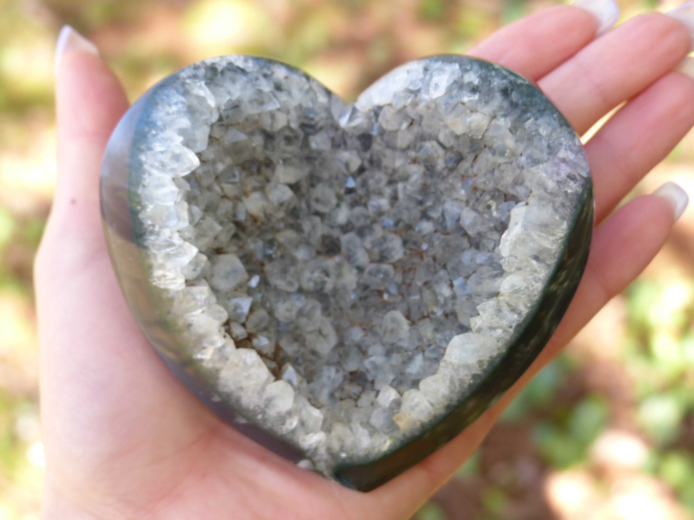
Depth of the crystal geode heart from the viewer? Reply in plain English.
That's 196 millimetres.
What's the range from the camera to the surface at (246,63)? Reply in plain English.
Maybe 185 millimetres.
How far apart are the surface at (246,63) and the crystal geode heart at (348,250) in real space, point to point? Reply in plain English.
It's about 46 millimetres.
